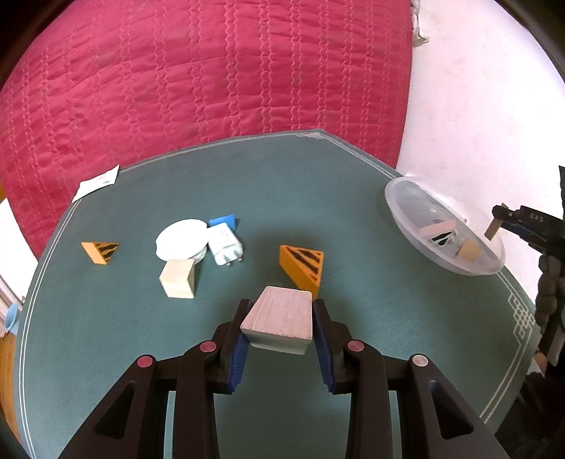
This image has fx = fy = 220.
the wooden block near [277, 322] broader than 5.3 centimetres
No
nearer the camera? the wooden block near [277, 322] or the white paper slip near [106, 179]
The wooden block
